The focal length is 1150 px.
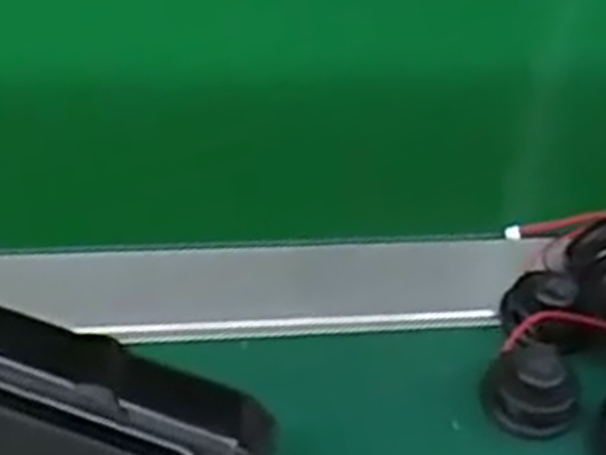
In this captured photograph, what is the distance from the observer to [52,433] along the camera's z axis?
1.088ft

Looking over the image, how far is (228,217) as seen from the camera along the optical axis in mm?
965

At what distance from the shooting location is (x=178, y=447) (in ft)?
1.088

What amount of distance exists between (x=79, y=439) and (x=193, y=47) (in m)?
0.608

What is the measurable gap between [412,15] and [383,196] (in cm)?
15.8

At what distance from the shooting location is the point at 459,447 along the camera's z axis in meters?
0.355

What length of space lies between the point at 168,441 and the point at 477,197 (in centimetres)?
64.6

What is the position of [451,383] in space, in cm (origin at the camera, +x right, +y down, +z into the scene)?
(4.8, 5.0, 37.3)

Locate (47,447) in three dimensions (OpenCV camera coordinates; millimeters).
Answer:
(-73, 62, 329)

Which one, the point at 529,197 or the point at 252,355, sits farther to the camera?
the point at 529,197

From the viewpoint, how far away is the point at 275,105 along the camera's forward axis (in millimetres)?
932

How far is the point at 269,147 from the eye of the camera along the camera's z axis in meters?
0.944

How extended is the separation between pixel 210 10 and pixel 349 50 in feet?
0.376

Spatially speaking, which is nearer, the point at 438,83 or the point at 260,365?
the point at 260,365

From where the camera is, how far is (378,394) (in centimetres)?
35.9

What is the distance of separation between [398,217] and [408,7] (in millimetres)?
180

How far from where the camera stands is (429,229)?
962 millimetres

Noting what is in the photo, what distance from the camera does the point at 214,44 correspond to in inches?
35.58

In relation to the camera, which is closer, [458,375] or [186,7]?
[458,375]

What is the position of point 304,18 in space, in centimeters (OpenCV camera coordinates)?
(0.1, -16.5, 89.6)

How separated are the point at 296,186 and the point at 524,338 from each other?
58.7 cm
